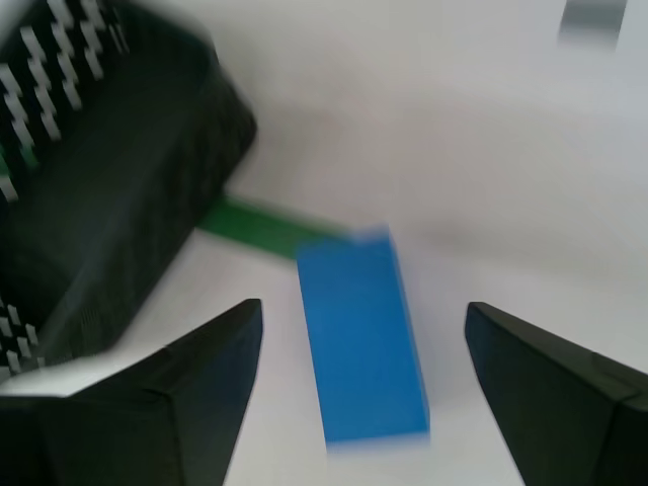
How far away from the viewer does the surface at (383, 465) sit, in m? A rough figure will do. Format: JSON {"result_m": 0.18}
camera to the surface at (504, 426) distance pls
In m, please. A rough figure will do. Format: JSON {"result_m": 0.09}
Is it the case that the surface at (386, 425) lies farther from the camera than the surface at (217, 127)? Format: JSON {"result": false}
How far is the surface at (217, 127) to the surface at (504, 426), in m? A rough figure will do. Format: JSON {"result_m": 0.16}
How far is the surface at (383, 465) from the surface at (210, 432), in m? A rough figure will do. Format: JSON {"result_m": 0.14}
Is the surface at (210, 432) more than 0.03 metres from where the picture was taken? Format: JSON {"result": true}
